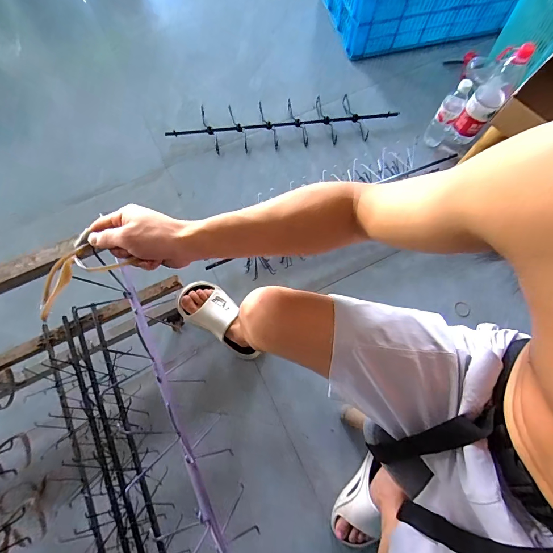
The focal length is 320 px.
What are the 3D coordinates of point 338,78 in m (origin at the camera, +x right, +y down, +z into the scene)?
(0.209, -0.669, 1.087)

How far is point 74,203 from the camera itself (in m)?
0.96

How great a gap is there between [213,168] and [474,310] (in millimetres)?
845

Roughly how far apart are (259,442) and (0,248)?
35.08 inches

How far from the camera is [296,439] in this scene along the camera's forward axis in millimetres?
767

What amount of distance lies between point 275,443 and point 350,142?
2.875ft

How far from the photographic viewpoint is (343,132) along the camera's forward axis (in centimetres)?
100.5

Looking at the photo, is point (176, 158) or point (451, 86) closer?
point (176, 158)

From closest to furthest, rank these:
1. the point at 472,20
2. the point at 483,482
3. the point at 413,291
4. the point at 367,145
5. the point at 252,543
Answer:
1. the point at 483,482
2. the point at 252,543
3. the point at 413,291
4. the point at 367,145
5. the point at 472,20

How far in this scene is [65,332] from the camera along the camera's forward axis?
0.66 meters

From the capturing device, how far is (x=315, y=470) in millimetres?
746

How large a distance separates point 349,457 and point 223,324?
424 millimetres

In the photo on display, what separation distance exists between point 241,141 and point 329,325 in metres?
0.78

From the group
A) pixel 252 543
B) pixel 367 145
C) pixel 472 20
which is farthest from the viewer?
pixel 472 20

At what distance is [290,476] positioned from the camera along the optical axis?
740mm

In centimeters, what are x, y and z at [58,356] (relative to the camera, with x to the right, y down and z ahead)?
(-46.5, 17.2, 68.9)

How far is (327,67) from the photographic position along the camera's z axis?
3.725ft

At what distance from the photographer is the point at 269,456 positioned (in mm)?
751

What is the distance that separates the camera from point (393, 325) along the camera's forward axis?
428mm

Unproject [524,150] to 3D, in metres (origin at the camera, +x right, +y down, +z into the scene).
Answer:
(0.172, -0.087, 0.223)

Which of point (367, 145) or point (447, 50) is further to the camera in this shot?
point (447, 50)

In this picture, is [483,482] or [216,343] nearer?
[483,482]

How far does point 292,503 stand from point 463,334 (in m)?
0.55
